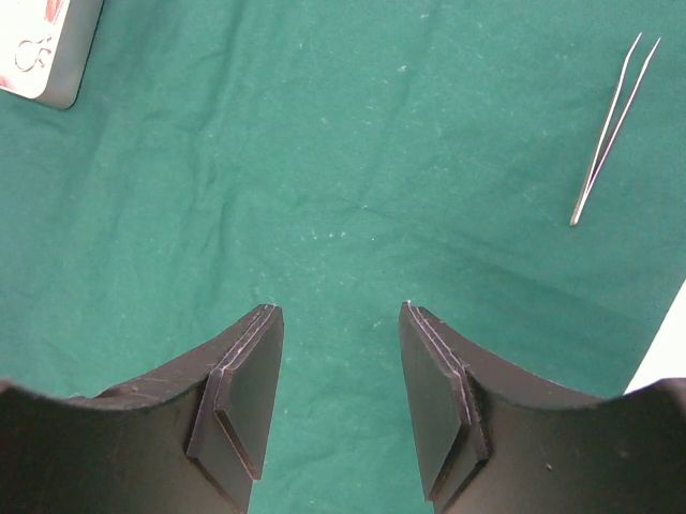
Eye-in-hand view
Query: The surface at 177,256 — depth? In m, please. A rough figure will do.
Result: 0.33
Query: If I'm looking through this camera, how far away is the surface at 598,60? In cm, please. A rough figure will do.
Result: 26
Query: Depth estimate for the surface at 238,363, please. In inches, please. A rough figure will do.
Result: 4
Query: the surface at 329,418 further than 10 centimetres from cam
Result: Yes
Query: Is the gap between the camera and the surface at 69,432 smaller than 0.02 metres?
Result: No
